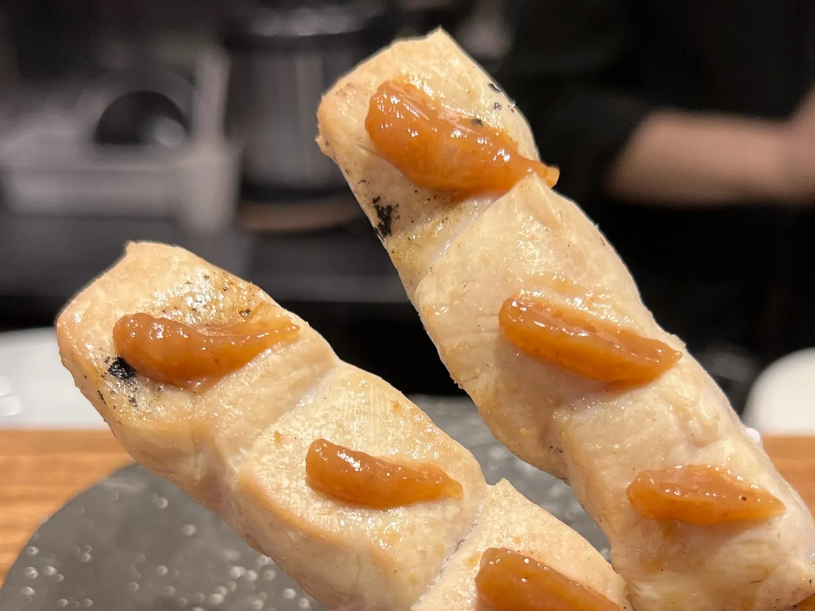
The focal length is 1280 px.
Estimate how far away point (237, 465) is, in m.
0.20
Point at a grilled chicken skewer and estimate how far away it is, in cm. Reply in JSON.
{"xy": [570, 351], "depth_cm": 19.7}
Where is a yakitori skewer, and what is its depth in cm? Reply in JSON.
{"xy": [353, 495], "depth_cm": 19.2}
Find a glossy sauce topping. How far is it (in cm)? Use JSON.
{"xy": [444, 144], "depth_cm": 20.7}
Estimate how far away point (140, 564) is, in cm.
25.6
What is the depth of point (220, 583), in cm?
25.9
